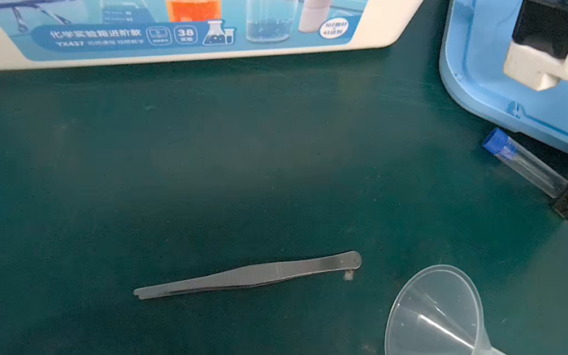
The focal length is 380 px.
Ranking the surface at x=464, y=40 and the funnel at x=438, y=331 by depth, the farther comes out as the surface at x=464, y=40.
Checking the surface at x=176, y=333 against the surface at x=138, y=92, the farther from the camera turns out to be the surface at x=138, y=92.
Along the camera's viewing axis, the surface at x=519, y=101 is two hundred sixty-five millimetres out.
